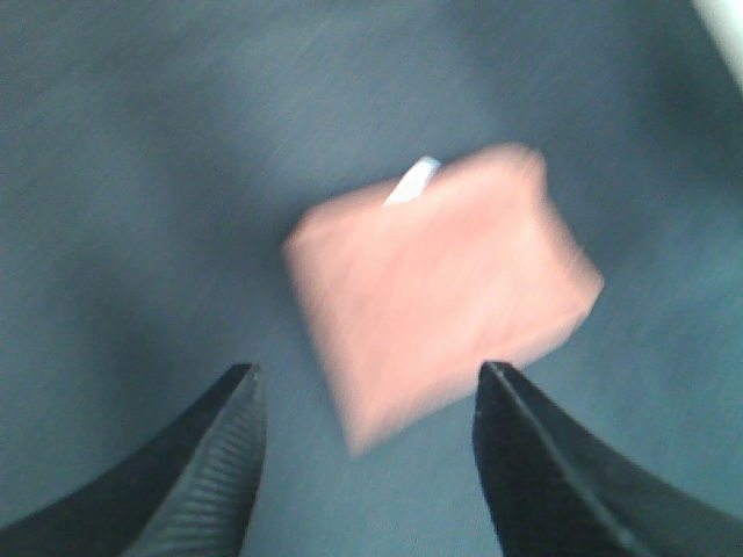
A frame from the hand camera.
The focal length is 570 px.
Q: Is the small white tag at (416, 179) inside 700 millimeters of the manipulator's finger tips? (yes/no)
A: yes
